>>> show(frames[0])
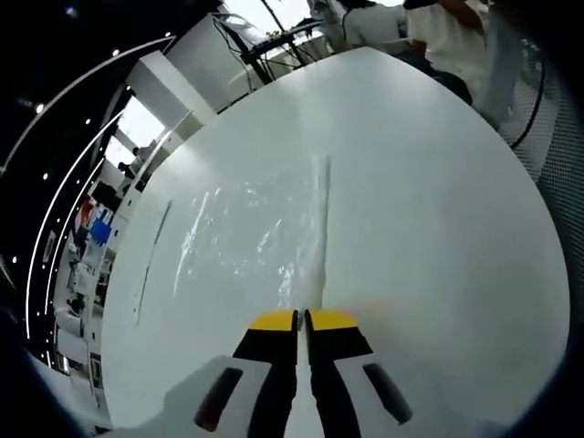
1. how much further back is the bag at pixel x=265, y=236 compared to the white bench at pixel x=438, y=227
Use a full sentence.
The difference in camera distance, the bag at pixel x=265, y=236 minus the white bench at pixel x=438, y=227, is 7.5 cm.
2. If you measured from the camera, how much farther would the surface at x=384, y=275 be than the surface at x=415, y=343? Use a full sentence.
The distance from the camera to the surface at x=384, y=275 exceeds that to the surface at x=415, y=343 by 3.4 cm.
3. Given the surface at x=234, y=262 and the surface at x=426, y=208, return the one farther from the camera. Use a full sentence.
Between the surface at x=426, y=208 and the surface at x=234, y=262, the one that lies farther from the camera is the surface at x=234, y=262.
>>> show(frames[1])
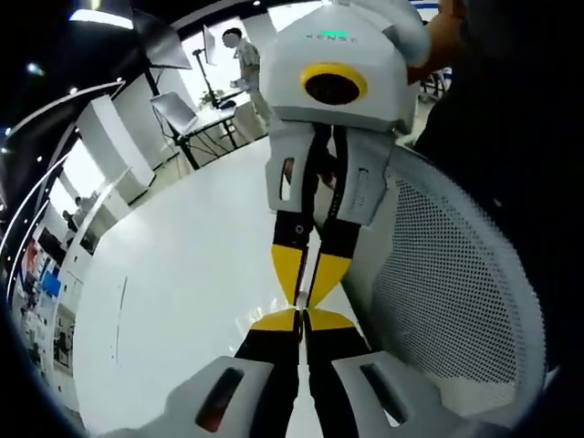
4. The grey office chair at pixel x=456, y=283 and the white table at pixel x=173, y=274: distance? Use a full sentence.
Taking depth into account, the grey office chair at pixel x=456, y=283 and the white table at pixel x=173, y=274 are 49.9 cm apart.
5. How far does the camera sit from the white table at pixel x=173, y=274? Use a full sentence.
The camera sees the white table at pixel x=173, y=274 at a depth of 36.1 cm.
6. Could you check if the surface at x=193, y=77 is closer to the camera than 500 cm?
Yep.
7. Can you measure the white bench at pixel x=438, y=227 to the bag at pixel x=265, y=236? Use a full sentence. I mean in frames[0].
The estimated distance from the bag at pixel x=265, y=236 to the white bench at pixel x=438, y=227 is 15.3 cm.
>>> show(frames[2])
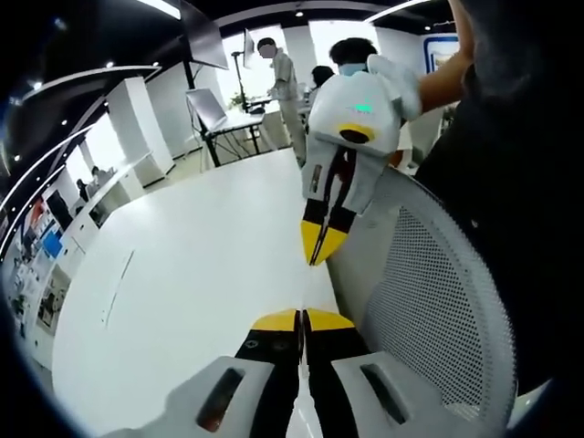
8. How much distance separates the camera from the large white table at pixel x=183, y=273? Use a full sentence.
The camera's distance to the large white table at pixel x=183, y=273 comes out to 36.1 cm.
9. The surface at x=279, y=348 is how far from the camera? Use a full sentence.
Along the camera's viewing axis, the surface at x=279, y=348 is 6.6 cm out.
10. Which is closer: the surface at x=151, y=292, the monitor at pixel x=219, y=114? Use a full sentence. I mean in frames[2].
For the surface at x=151, y=292 versus the monitor at pixel x=219, y=114, closer to the camera is the surface at x=151, y=292.
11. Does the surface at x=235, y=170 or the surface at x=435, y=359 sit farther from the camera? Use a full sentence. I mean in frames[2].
In terms of distance to the camera, between the surface at x=235, y=170 and the surface at x=435, y=359 the larger belongs to the surface at x=235, y=170.
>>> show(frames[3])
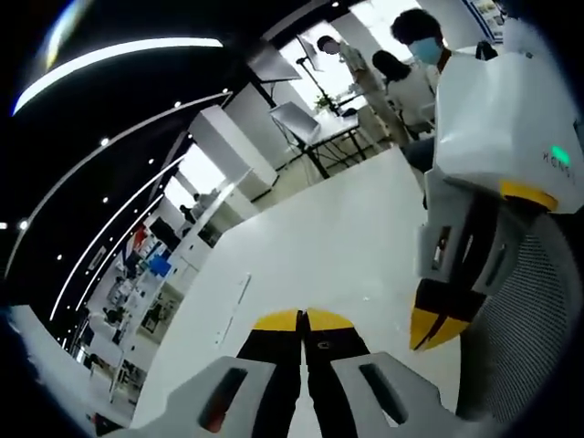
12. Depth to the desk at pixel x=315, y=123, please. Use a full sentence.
Relative to the camera, the desk at pixel x=315, y=123 sits at a depth of 103.0 cm.
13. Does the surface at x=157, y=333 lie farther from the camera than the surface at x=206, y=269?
Yep.
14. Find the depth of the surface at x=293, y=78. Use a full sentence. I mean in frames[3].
The camera sees the surface at x=293, y=78 at a depth of 81.2 cm.
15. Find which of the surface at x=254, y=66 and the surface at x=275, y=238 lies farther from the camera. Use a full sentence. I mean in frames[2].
From the camera's viewpoint, the farther of the surface at x=254, y=66 and the surface at x=275, y=238 is the surface at x=254, y=66.
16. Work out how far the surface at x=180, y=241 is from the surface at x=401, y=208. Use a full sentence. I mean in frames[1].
distance from the surface at x=180, y=241 to the surface at x=401, y=208 is roughly 48.8 cm
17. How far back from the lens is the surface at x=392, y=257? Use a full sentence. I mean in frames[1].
The image puts the surface at x=392, y=257 at a depth of 23.5 cm.
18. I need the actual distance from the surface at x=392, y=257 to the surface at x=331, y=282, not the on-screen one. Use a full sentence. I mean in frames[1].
The vector from the surface at x=392, y=257 to the surface at x=331, y=282 has a length of 15.4 cm.
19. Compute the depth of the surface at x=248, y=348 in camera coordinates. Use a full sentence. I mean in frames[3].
The range from the camera to the surface at x=248, y=348 is 6.5 cm.
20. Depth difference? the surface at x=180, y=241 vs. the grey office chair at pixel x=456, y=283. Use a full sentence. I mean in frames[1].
The camera's distance to the surface at x=180, y=241 is greater than its distance to the grey office chair at pixel x=456, y=283 by 29.2 cm.
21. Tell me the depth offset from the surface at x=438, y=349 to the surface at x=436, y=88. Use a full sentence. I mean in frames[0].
The difference in camera distance, the surface at x=436, y=88 minus the surface at x=438, y=349, is 10.2 cm.
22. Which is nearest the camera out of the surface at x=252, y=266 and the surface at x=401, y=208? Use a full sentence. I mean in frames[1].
Of the surface at x=252, y=266 and the surface at x=401, y=208, the shallower in depth is the surface at x=401, y=208.
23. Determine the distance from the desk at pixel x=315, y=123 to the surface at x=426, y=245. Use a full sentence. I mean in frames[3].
The distance separating the desk at pixel x=315, y=123 and the surface at x=426, y=245 is roughly 109.6 cm.
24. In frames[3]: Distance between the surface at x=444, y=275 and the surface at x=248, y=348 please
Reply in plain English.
Straight-line distance, the surface at x=444, y=275 to the surface at x=248, y=348: 11.6 cm.
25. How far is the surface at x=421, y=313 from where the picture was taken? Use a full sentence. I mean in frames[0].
Relative to the camera, the surface at x=421, y=313 sits at a depth of 9.3 cm.
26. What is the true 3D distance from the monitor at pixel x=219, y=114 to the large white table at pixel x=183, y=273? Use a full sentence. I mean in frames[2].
The 3D distance between the monitor at pixel x=219, y=114 and the large white table at pixel x=183, y=273 comes to 92.2 cm.
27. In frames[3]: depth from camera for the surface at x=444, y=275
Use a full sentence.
The z-distance from the camera to the surface at x=444, y=275 is 9.2 cm.
